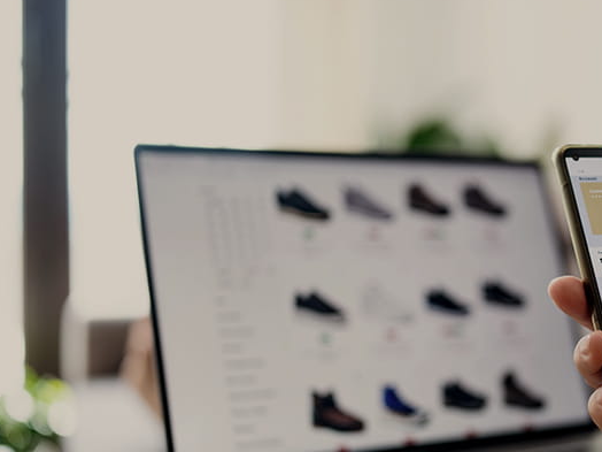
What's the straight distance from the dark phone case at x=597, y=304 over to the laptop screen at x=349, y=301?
Around 22.3 centimeters.

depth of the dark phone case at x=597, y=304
Around 58.6 centimeters.

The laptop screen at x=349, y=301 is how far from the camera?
Around 75.4 centimeters.

